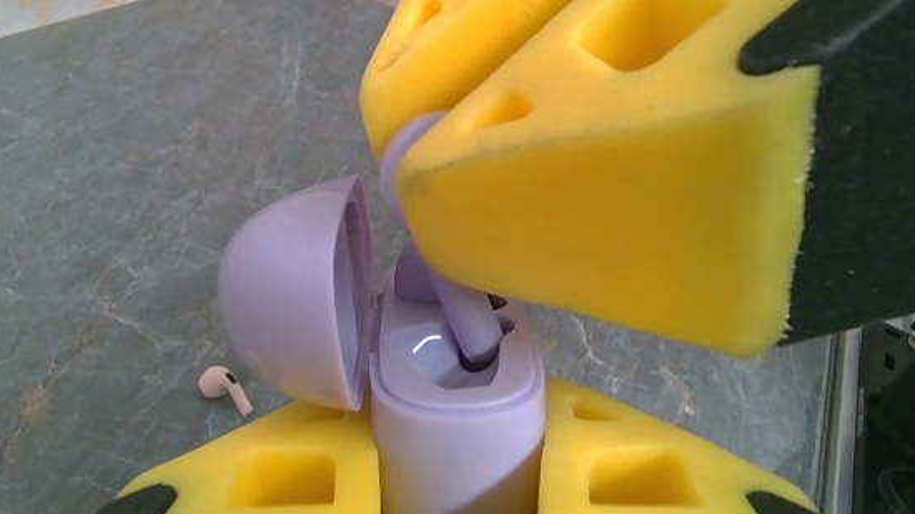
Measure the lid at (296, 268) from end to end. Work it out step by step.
Actual size ≈ 2.3 cm
Edges: (296, 193), (296, 396)
Size in pixels = 396 - 193 = 203 px
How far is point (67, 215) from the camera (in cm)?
42.0
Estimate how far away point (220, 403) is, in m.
0.34
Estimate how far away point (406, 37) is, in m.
0.08
